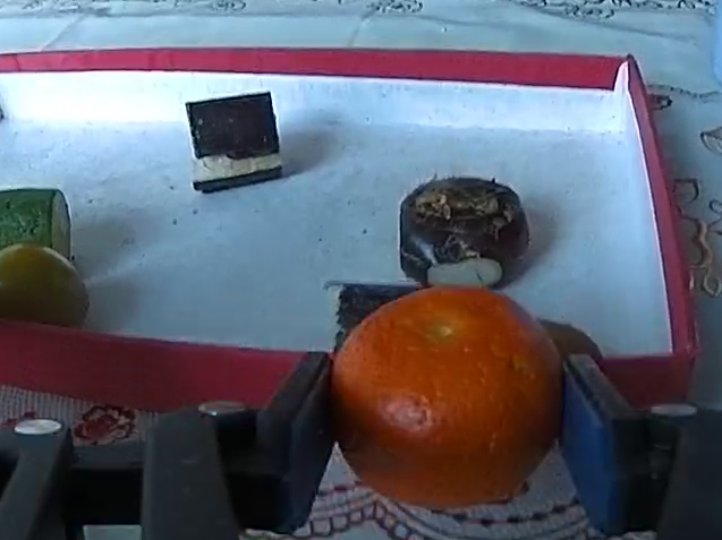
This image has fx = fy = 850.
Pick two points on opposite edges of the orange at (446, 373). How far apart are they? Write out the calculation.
Physical size ≈ 3.7 cm
Endpoints: (446, 286), (446, 508)
Size in pixels = 508 - 286 = 222 px
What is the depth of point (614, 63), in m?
0.349
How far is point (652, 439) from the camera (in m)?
0.097
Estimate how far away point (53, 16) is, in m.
0.547
